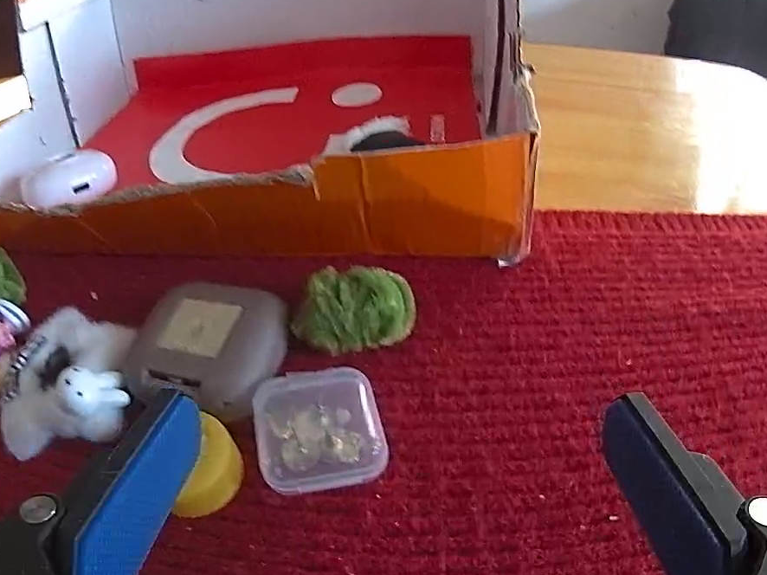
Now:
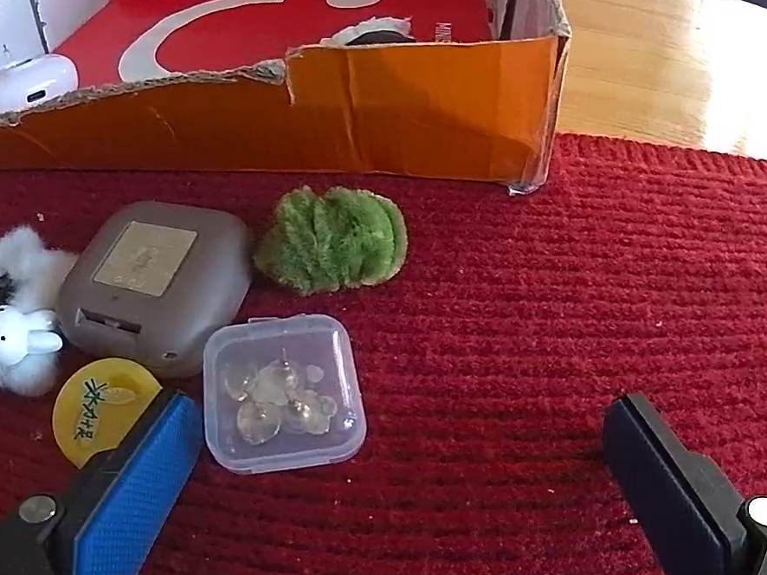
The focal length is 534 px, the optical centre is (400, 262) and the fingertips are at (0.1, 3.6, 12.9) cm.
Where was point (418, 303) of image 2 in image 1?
[426, 357]
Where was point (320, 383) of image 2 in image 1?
[349, 422]
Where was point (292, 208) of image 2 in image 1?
[321, 284]
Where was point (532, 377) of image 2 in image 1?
[523, 410]
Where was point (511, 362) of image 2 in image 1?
[504, 399]
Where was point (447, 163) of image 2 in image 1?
[445, 243]
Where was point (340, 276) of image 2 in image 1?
[362, 338]
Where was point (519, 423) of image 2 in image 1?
[514, 446]
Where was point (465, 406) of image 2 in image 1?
[468, 435]
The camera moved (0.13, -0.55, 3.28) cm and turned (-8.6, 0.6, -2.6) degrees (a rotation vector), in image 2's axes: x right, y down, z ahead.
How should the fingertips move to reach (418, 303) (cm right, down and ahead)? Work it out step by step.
Same point in image 1: (426, 357)
Lens distortion: small
Without the rotation = (426, 357) rotated by (8.6, -0.6, 2.6) degrees = (418, 277)
Shift in y = 277 - 303 = -26 px
Pixels from centre = 277 - 262 = 15 px
Depth = (focal length × move down - pixels from centre × move ahead) / shift = (534 × (-0.55) - 15 × 3.28) / (-26) = (-293.7 - 49.2) / (-26) = -342.9 / (-26) = 13.2 cm
Right of the camera = (x - centre x) × depth / focal length = (418 - 400) × 13.2 / 534 = 0.4 cm
Down from the camera = (y - centre y) × depth / focal length = (303 - 262) × 13.2 / 534 = 1.0 cm
Offset = (right, down, depth) - fingertips = (0.4, 1.0, 13.2) - (0.1, 3.6, 12.9) = (0.3, -2.6, 0.3) cm
Between the fingers? no
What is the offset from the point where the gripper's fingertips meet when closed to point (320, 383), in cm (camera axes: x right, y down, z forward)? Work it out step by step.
Same point in image 1: (349, 422)
Lens distortion: small
Without the rotation = (349, 422) rotated by (8.6, -0.6, 2.6) degrees = (340, 335)
Shift in y = 335 - 383 = -48 px
Pixels from centre = 335 - 262 = 73 px
Depth = (focal length × move down - pixels from centre × move ahead) / shift = (534 × (-0.55) - 73 × 3.28) / (-48) = (-293.7 - 239.44) / (-48) = -533.14 / (-48) = 11.1 cm
Right of the camera = (x - centre x) × depth / focal length = (320 - 400) × 11.1 / 534 = -1.7 cm
Down from the camera = (y - centre y) × depth / focal length = (383 - 262) × 11.1 / 534 = 2.5 cm
Offset = (right, down, depth) - fingertips = (-1.7, 2.5, 11.1) - (0.1, 3.6, 12.9) = (-1.8, -1.1, -1.8) cm
Between the fingers? maybe
